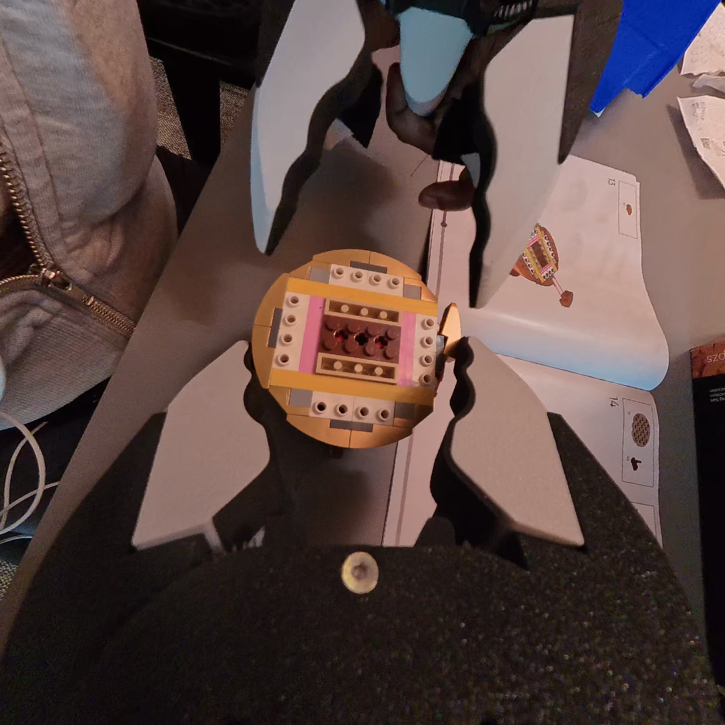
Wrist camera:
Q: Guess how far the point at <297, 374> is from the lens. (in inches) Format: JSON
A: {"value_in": 4.5}
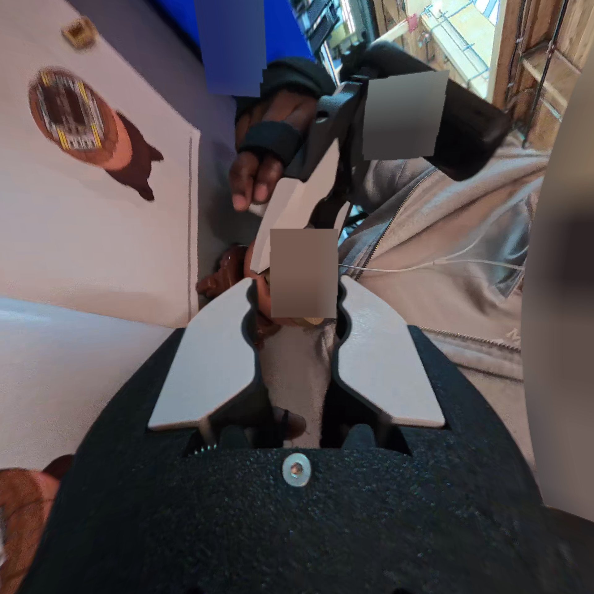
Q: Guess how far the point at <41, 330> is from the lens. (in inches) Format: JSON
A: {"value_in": 3.8}
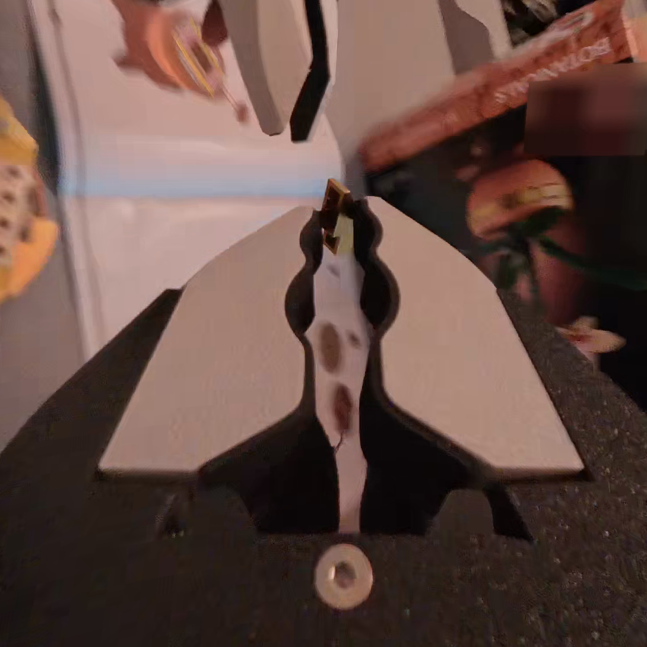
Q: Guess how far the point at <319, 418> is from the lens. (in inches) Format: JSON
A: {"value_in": 11.9}
